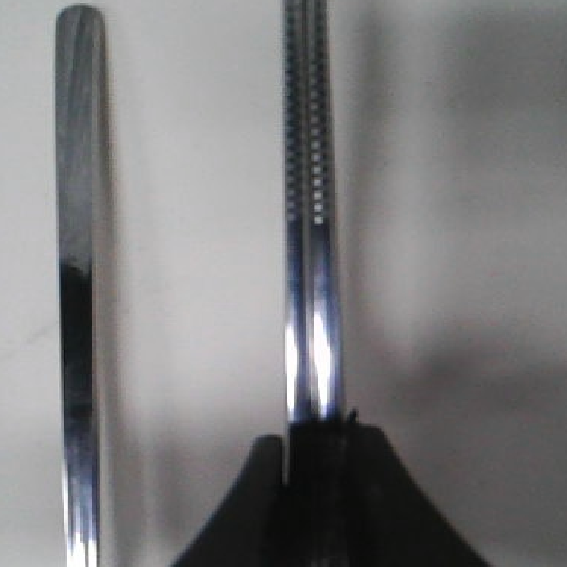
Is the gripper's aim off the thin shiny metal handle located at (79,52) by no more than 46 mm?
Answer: No.
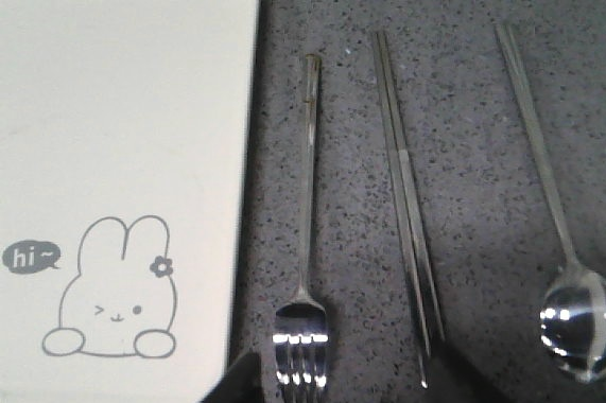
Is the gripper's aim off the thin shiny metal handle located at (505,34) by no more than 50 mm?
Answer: No.
